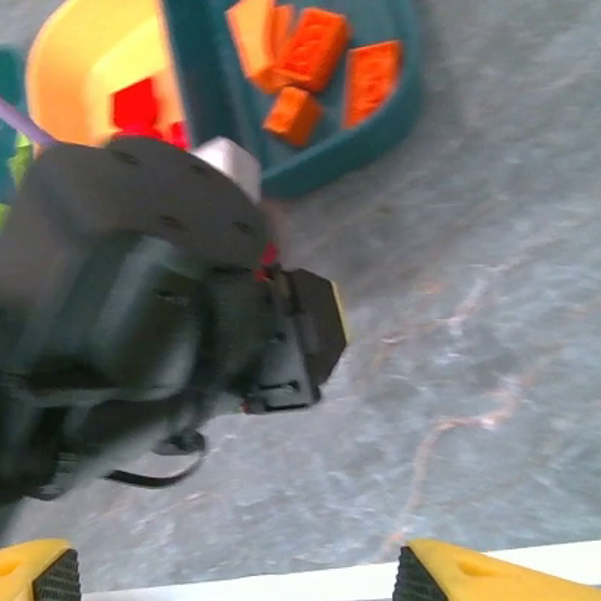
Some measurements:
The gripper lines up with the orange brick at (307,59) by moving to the right.
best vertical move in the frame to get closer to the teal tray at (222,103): up
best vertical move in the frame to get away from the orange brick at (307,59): down
